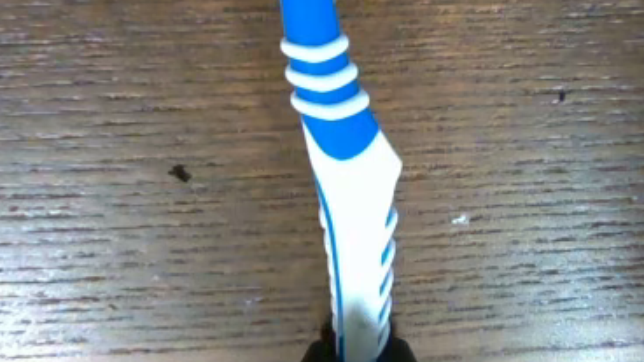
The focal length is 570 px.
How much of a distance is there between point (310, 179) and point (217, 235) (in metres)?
0.018

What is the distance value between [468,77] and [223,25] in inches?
1.35

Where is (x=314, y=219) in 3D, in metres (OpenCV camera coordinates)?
(-0.001, 0.006, 0.088)

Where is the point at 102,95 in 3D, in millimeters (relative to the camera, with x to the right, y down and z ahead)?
(-31, -12, 83)

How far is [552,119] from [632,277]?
3.2 cm

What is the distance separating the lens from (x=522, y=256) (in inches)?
3.51

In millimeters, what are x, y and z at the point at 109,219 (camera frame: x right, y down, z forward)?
(-33, 6, 90)

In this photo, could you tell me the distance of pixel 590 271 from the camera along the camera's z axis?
9.0 centimetres

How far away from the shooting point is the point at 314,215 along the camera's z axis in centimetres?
8.8

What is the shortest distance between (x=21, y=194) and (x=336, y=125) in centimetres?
5.0

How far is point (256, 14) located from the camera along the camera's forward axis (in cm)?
7.6

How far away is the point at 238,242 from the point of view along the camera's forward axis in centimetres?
9.1

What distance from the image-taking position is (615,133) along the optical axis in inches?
3.15

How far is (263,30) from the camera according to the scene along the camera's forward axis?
7.7 cm

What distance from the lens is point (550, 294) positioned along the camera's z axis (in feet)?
0.301

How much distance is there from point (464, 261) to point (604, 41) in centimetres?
3.9

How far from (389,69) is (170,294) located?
2.02 inches

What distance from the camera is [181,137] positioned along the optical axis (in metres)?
0.084
